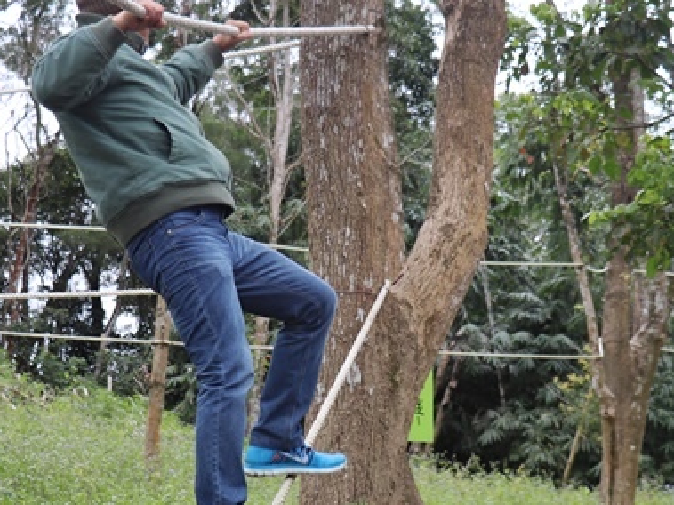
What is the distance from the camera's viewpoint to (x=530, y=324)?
11952 millimetres

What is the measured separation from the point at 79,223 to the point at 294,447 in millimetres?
10748

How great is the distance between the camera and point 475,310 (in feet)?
40.1

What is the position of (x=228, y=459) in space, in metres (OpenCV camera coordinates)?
(-0.23, 0.44, 2.40)

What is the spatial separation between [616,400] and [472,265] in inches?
158

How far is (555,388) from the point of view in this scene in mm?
11505

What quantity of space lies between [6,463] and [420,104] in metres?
7.19

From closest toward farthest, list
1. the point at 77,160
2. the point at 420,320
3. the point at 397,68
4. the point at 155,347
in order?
the point at 77,160, the point at 420,320, the point at 155,347, the point at 397,68

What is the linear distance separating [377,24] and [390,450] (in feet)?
4.70

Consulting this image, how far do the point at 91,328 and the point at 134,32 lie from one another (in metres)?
10.9

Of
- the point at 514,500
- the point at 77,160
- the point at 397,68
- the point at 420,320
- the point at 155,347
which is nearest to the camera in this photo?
the point at 77,160

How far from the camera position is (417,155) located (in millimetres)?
11755

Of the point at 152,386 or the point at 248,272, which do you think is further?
the point at 152,386

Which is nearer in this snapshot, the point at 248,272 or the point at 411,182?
the point at 248,272

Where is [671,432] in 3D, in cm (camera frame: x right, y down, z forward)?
(349, 188, 1173)

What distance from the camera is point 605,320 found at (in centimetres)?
788

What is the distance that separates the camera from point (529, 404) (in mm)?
11953

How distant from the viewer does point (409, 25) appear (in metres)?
11.4

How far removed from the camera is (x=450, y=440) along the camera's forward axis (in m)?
12.3

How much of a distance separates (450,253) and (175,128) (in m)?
1.67

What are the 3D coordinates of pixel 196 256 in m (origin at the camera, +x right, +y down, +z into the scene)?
(-0.30, 0.01, 2.40)

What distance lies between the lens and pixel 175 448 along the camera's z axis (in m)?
7.75

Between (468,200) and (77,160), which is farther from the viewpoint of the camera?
(468,200)
